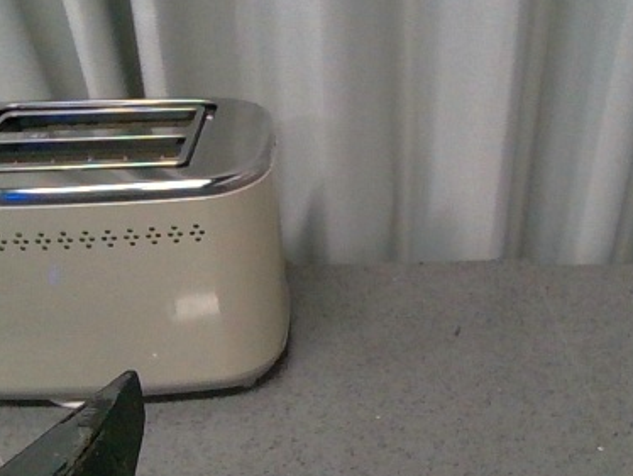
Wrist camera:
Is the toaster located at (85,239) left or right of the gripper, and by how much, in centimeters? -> left: 17.1
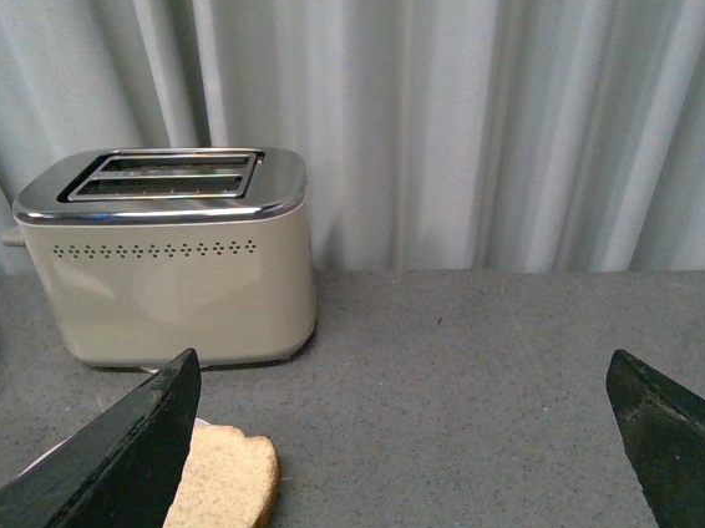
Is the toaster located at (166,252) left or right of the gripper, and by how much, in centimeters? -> left: 16.5
